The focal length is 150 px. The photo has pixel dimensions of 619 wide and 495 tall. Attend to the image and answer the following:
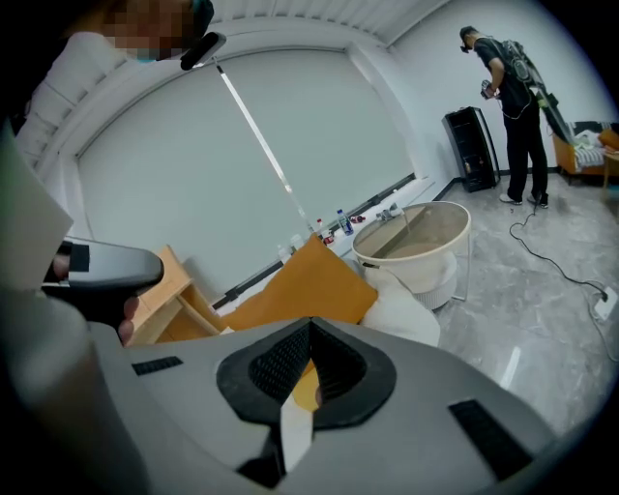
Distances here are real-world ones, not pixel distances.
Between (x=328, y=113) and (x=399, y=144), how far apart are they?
3.619ft

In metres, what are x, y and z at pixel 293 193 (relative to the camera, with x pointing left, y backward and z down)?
(0.140, -1.148, -0.417)

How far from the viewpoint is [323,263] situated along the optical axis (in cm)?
56.3

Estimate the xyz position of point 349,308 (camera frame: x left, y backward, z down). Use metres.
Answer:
(-0.148, -0.520, 0.243)

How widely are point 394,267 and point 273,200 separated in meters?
0.950

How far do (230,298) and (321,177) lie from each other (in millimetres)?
1279

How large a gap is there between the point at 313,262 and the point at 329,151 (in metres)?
1.161

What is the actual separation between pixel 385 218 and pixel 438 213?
1.068ft

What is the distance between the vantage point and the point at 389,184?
1527 mm

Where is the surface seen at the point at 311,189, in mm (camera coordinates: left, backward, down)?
(-10, -1201, -478)

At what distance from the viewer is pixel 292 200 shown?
115.2cm

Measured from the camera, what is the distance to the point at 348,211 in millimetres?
1351

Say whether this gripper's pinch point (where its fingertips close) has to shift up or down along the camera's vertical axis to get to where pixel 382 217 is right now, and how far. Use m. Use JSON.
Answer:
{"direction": "up", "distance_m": 0.230}

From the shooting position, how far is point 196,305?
2.473 feet

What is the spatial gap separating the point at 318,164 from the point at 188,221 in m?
1.152

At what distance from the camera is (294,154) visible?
1.113 m

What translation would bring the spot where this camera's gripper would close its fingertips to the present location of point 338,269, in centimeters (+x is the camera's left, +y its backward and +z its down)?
(-11.4, -45.8, 4.3)

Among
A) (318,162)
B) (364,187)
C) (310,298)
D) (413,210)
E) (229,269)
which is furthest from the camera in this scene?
(364,187)

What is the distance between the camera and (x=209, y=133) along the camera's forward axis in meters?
0.847

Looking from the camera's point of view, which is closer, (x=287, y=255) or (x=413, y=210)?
(x=413, y=210)

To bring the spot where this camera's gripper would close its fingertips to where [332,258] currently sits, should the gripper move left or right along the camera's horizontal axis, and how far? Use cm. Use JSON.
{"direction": "right", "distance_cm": 9.3}

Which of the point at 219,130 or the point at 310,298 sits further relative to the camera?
the point at 219,130

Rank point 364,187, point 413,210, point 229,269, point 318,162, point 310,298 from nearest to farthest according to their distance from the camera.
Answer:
point 310,298, point 413,210, point 229,269, point 318,162, point 364,187

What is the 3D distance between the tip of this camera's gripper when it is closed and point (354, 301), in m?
0.488

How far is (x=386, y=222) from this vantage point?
2.768 feet

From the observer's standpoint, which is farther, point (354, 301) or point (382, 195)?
point (382, 195)

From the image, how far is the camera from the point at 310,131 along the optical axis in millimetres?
1138
